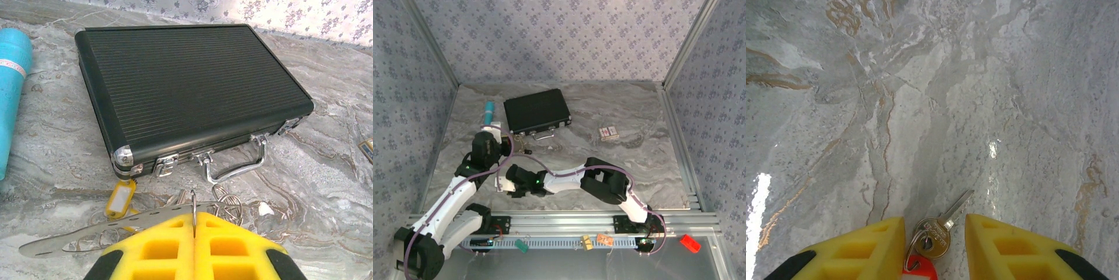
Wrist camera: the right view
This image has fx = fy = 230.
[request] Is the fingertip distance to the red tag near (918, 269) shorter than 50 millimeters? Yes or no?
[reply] yes
